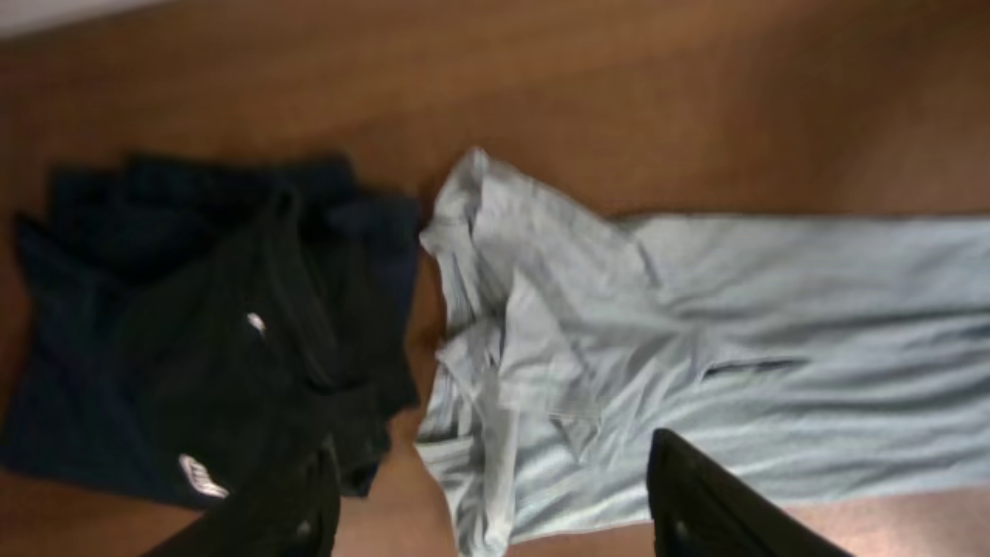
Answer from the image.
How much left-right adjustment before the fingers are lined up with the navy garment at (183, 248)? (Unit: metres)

0.229 m to the left

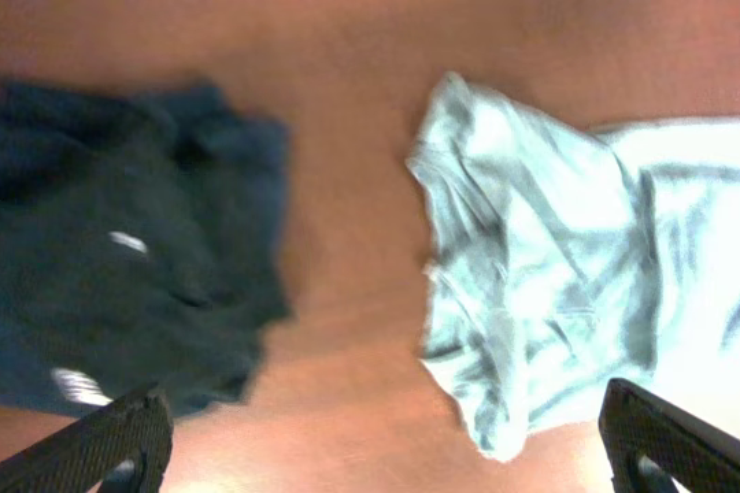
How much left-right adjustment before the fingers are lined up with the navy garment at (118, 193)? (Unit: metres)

0.174 m to the left

